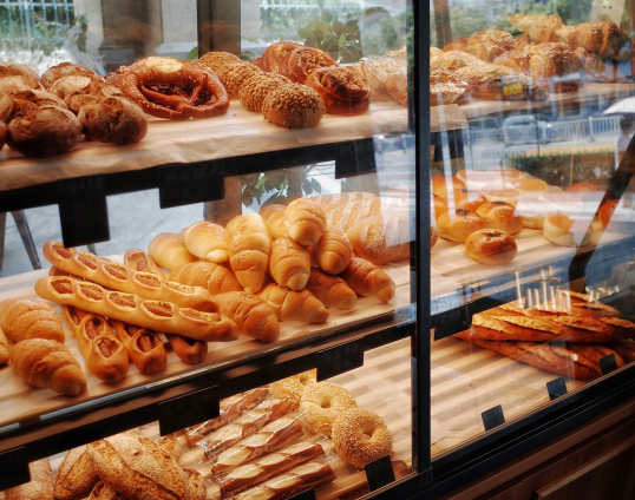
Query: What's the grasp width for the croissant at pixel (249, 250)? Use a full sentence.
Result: The span of the croissant at pixel (249, 250) from edge to edge is 0.06 metres.
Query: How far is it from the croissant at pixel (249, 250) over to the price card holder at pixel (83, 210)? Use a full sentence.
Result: The 3D distance between the croissant at pixel (249, 250) and the price card holder at pixel (83, 210) comes to 0.34 metres.
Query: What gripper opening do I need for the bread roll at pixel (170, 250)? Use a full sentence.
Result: The bread roll at pixel (170, 250) measures 0.06 metres across.
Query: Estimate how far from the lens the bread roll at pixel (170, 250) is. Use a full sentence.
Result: Along the camera's viewing axis, the bread roll at pixel (170, 250) is 1.51 metres out.
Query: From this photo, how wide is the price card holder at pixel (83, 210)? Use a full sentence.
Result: The span of the price card holder at pixel (83, 210) from edge to edge is 0.06 metres.
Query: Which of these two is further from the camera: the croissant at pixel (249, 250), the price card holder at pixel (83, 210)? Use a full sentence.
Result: As for the croissant at pixel (249, 250) and the price card holder at pixel (83, 210), the farther away is the croissant.
